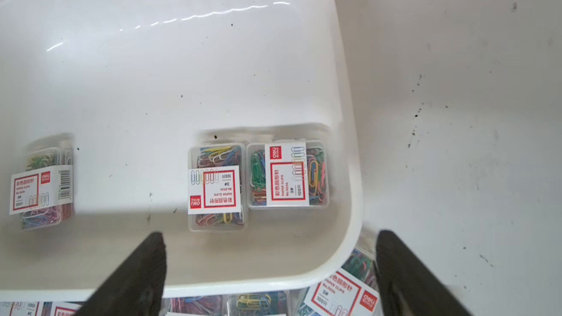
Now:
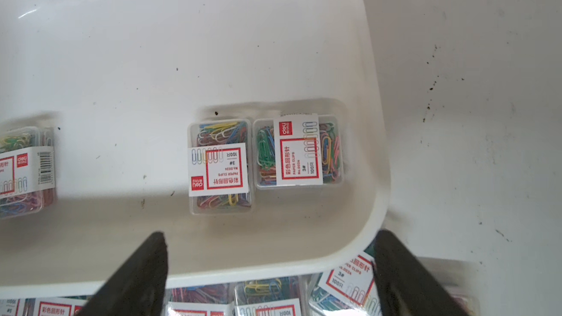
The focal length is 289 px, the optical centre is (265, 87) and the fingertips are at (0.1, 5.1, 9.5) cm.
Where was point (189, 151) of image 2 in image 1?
[188, 172]
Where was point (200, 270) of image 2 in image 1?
[197, 282]
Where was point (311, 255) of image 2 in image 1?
[296, 271]
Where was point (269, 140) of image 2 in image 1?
[261, 163]
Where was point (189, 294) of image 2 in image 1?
[187, 305]
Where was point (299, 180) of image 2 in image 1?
[287, 201]
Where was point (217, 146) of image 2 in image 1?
[214, 168]
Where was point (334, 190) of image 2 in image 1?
[321, 211]
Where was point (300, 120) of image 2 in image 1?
[289, 145]
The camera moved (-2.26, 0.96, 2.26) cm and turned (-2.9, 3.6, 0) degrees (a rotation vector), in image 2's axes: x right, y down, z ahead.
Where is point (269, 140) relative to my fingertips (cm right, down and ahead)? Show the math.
In image 1: (261, 163)
Lens distortion: small
Corrected for the turn = (261, 163) rotated by (2.9, -3.6, 0) degrees = (243, 148)
Shift in x = 243 − 269 = -26 px
Pixels from centre = 243 − 265 = -22 px
Depth = (focal length × move right − pixels from centre × move ahead) ÷ shift = (289 × (-2.26) − (-22) × 2.26) ÷ (-26) = (-653.14 − (-49.72)) ÷ (-26) = -603.42 ÷ (-26) = 23.2 cm
Right of the camera ≈ 0.3 cm
Down from the camera ≈ 4.0 cm
From the fingertips = (right, down, depth) − fingertips = (0.3, 4.0, 23.2) − (0.1, 5.1, 9.5) = (0.2, -1.1, 13.7) cm
Between the fingers? no
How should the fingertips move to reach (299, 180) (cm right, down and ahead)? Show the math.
In image 1: (287, 201)
Lens distortion: small
Corrected for the turn = (287, 201) rotated by (2.9, -3.6, 0) degrees = (269, 184)
Shift in x = 269 − 299 = -30 px
Pixels from centre = 269 − 265 = 4 px
Depth = (focal length × move right − pixels from centre × move ahead) ÷ shift = (289 × (-2.26) − 4 × 2.26) ÷ (-30) = (-653.14 − 9.04) ÷ (-30) = -662.18 ÷ (-30) = 22.1 cm
Right of the camera ≈ 2.6 cm
Down from the camera ≈ 6.6 cm
From the fingertips = (right, down, depth) − fingertips = (2.6, 6.6, 22.1) − (0.1, 5.1, 9.5) = (2.5, 1.5, 12.6) cm
Between the fingers? no
